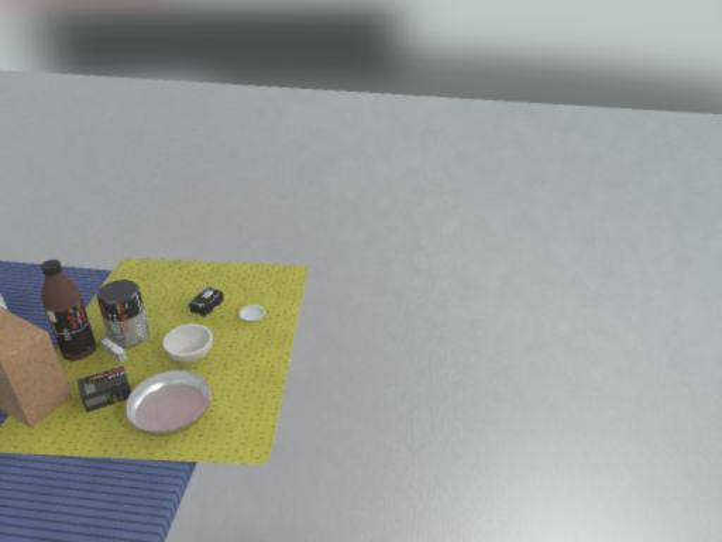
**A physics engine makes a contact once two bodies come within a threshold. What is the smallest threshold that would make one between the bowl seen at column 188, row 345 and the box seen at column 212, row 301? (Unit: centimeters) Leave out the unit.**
6

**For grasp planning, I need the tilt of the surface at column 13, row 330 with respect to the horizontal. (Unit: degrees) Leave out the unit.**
0

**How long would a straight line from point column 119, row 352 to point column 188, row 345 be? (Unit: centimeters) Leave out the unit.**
12

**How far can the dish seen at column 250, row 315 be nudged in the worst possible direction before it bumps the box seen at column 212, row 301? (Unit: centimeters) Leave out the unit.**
6

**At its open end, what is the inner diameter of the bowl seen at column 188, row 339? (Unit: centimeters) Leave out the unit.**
8

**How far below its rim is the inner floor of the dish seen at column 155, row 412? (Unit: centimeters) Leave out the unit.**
2

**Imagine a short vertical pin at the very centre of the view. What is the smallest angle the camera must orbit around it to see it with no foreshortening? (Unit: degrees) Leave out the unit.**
34

